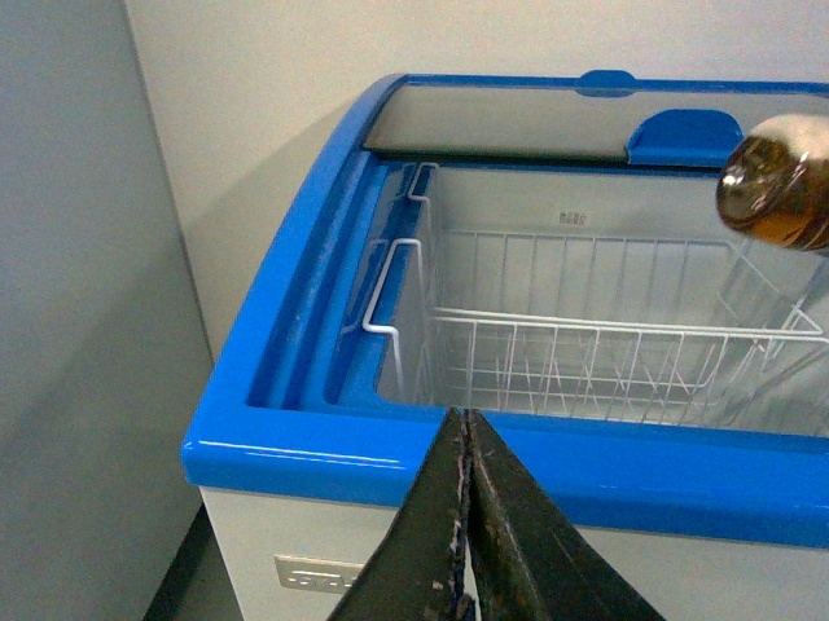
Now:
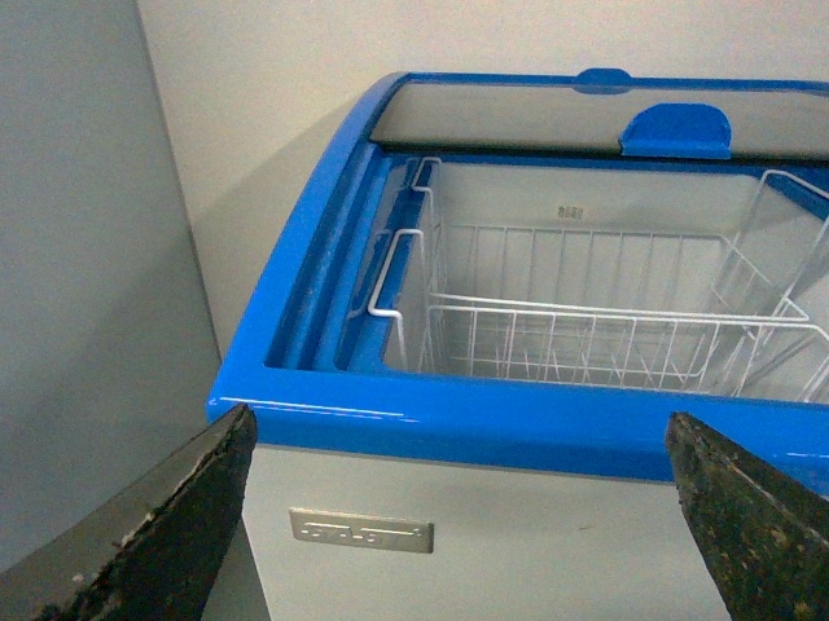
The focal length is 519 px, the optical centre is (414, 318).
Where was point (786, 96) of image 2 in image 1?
[796, 99]
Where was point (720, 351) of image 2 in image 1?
[729, 360]
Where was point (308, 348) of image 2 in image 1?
[297, 376]
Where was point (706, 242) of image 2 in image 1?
[713, 248]
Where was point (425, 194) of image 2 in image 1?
[422, 203]
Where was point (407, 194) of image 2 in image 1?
[403, 203]
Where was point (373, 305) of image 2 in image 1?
[368, 321]
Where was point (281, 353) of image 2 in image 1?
[266, 387]
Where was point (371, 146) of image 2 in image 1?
[365, 154]
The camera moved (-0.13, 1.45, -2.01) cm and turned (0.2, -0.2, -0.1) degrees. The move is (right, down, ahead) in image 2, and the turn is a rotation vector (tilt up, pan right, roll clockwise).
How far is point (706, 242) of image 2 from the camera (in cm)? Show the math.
Match in image 1: (713, 248)
Lens distortion: small
Without the rotation = (713, 248) rotated by (-0.2, 0.2, 0.1) degrees = (715, 250)
Disparity in x = 715 - 706 = 9 px, too small to triangulate
Depth by eye ~ 69.9 cm
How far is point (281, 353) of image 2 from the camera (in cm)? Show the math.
Match in image 1: (266, 387)
Lens distortion: small
Without the rotation = (266, 387) rotated by (-0.2, 0.2, 0.1) degrees = (268, 389)
Disparity in y = 389 - 353 = 36 px
Pixels from centre = 389 - 318 = 71 px
Depth = (focal length * move down - pixels from centre * move ahead) / disparity = (519 * 1.45 - 71 * (-2.01)) / 36 = (752.55 - (-142.71)) / 36 = 895.26 / 36 = 24.9 cm
